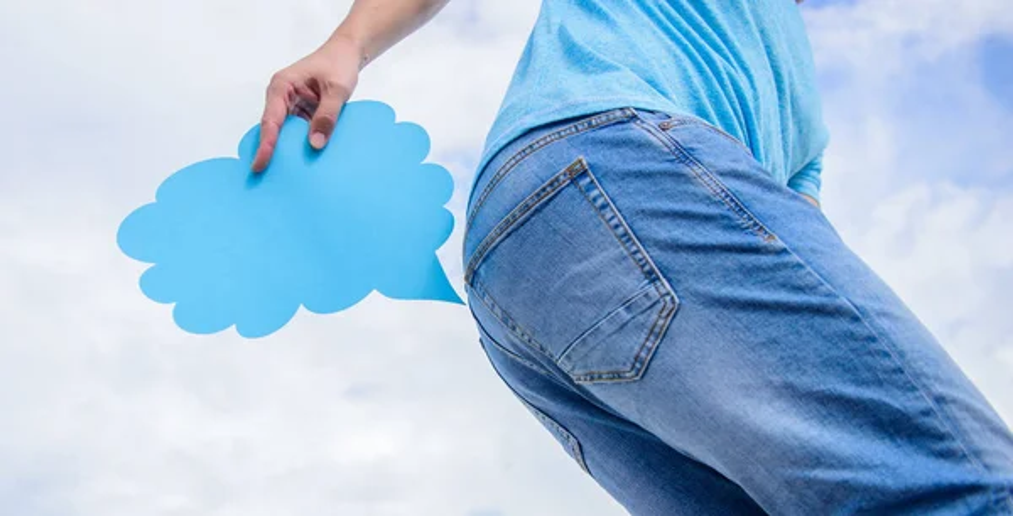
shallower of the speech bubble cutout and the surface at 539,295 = The surface at 539,295.
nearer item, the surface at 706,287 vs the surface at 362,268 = The surface at 706,287.
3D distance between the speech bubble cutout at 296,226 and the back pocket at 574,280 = 43 cm.
